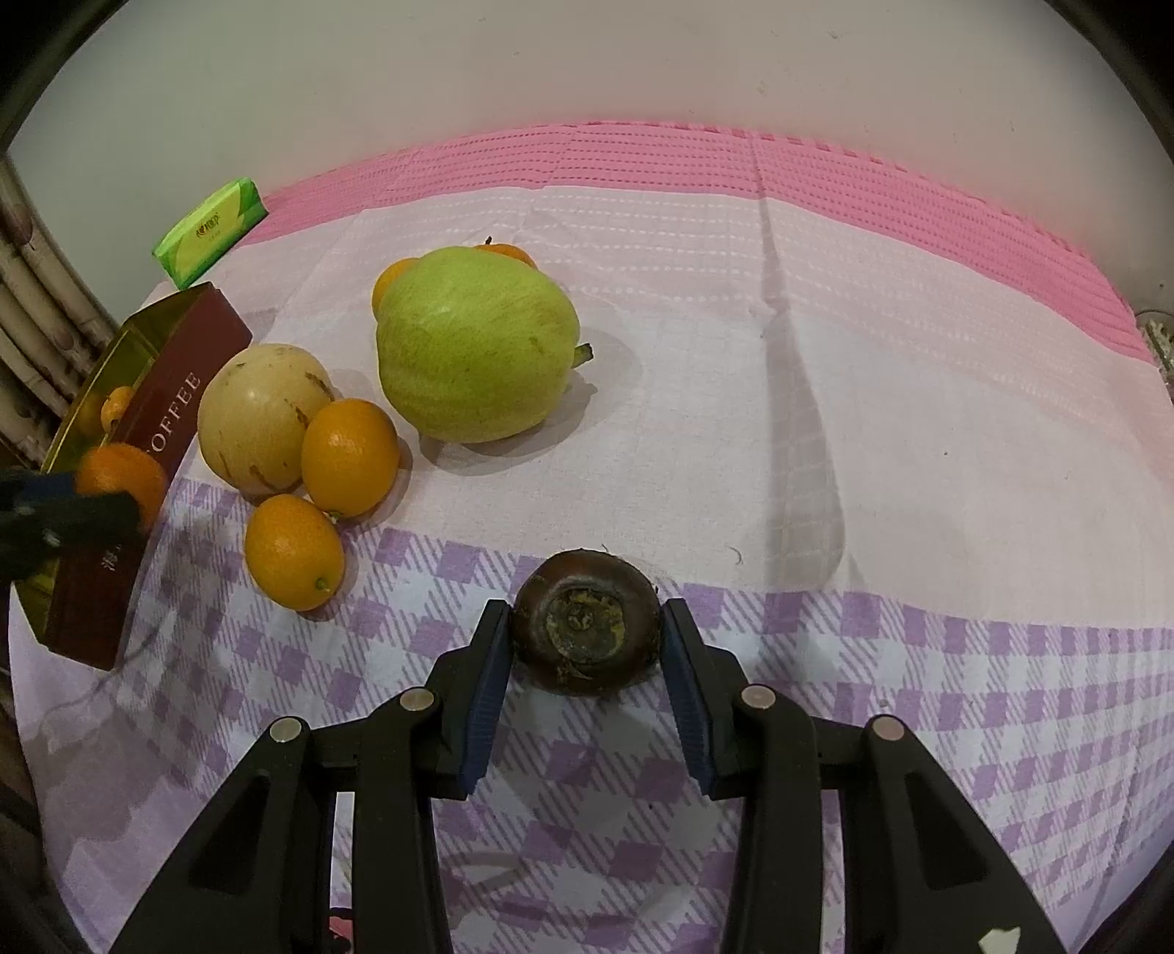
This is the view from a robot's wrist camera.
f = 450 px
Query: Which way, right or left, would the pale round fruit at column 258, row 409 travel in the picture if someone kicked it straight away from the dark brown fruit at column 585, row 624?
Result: Left
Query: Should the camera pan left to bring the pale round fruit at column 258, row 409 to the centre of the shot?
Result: Yes
